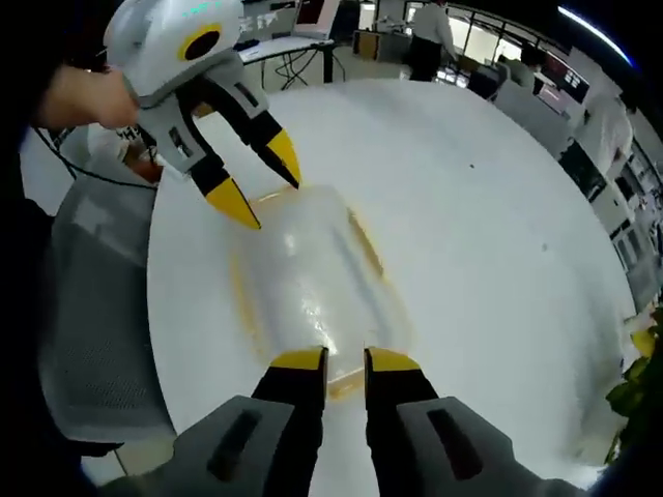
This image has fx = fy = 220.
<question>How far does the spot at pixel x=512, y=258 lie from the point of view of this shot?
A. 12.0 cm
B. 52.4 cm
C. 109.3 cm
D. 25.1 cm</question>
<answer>D</answer>
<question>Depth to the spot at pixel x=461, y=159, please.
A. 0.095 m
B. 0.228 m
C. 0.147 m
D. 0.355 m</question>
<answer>D</answer>
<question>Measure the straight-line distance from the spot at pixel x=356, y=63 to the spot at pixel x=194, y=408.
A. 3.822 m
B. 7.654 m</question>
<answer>A</answer>
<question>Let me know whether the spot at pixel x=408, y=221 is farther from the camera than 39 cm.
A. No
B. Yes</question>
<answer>A</answer>
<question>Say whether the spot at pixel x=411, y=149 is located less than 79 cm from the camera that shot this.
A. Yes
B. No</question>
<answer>A</answer>
